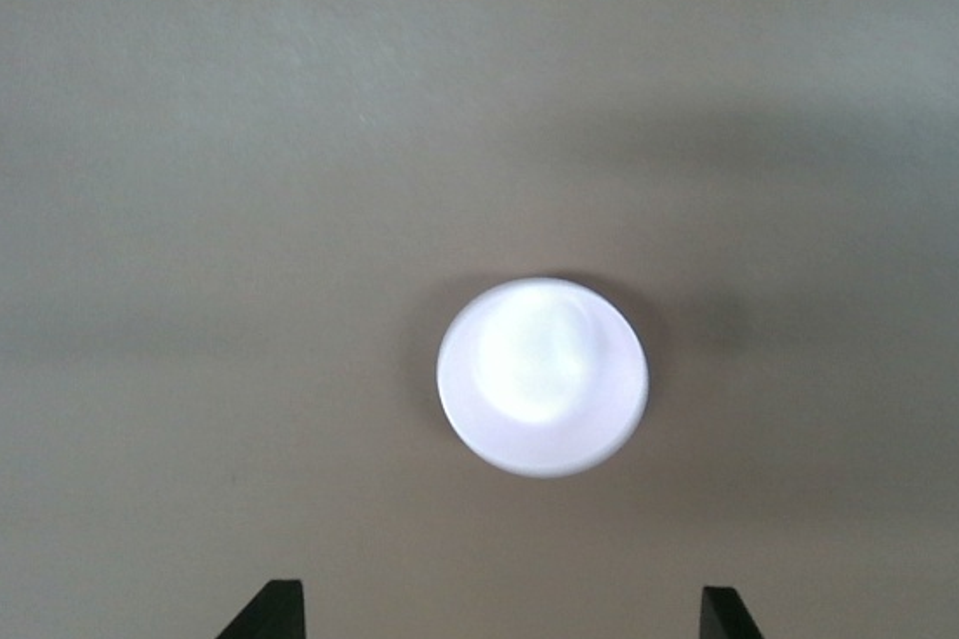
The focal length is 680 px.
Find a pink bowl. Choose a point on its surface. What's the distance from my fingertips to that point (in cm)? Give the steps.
Where the fingertips would meet: pixel (503, 624), depth ≈ 16.4 cm
Pink bowl: pixel (542, 377), depth ≈ 42.7 cm
Ahead = object depth - fingertip depth = 42.7 - 16.4 = 26.3 cm
Right of the fingertips ≈ 0.9 cm
Down from the fingertips ≈ -5.8 cm
Straight-line distance = √(ahead² + right² + down²) = √(26.3² + 0.9² + (-5.8)²) = 26.9 cm
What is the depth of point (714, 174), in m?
0.388
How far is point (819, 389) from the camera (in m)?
0.435
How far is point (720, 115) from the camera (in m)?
0.377
